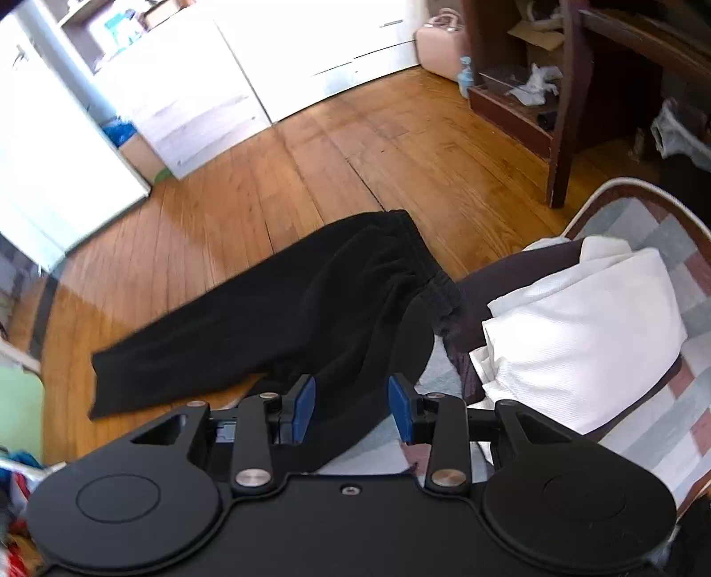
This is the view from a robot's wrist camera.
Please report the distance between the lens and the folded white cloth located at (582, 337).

about 304 mm

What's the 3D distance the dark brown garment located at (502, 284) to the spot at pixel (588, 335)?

about 142 mm

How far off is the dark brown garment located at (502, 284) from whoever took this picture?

about 412 mm

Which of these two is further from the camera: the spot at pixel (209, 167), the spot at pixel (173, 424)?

the spot at pixel (209, 167)

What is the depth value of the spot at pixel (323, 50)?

about 1017 mm

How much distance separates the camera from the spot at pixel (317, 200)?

about 842 mm

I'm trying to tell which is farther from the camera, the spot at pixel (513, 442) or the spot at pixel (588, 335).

the spot at pixel (588, 335)

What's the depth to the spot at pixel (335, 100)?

about 1163 mm

